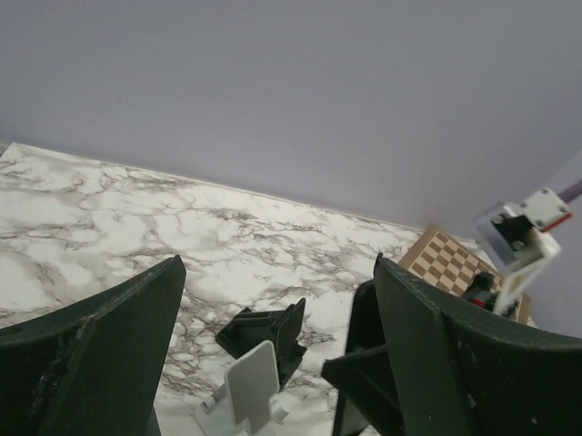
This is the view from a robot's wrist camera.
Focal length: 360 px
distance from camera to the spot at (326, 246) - 73 cm
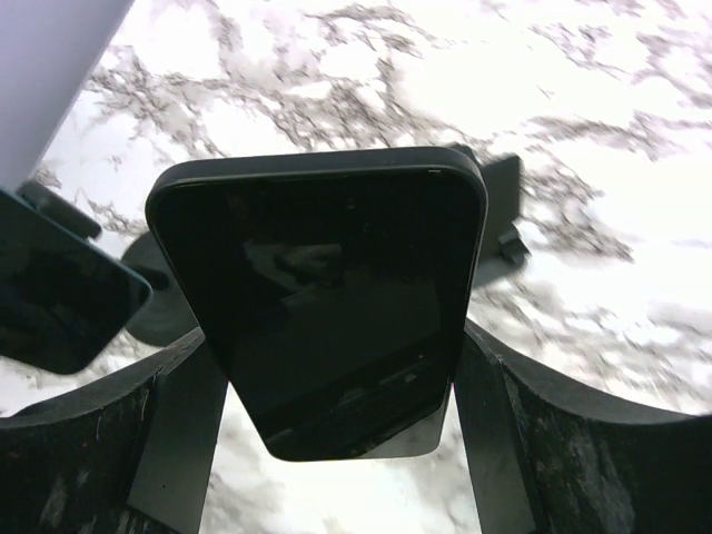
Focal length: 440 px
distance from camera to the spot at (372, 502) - 33 cm
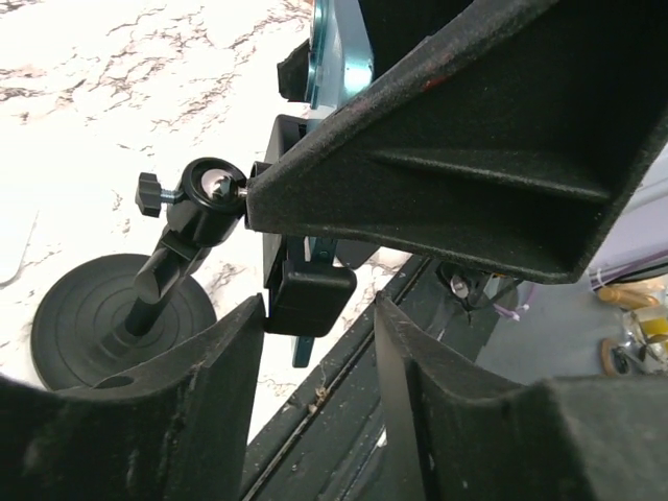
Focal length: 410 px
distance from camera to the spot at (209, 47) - 41 cm
